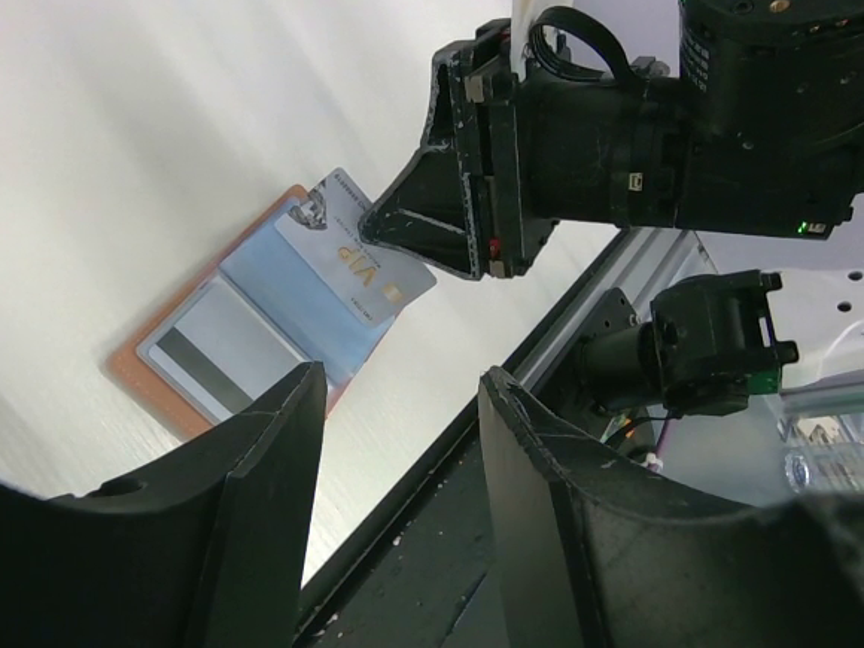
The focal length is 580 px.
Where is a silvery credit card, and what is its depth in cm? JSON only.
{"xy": [376, 282], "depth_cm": 33.9}
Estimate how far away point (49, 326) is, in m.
0.257
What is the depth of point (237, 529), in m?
0.075
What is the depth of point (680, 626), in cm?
4.8
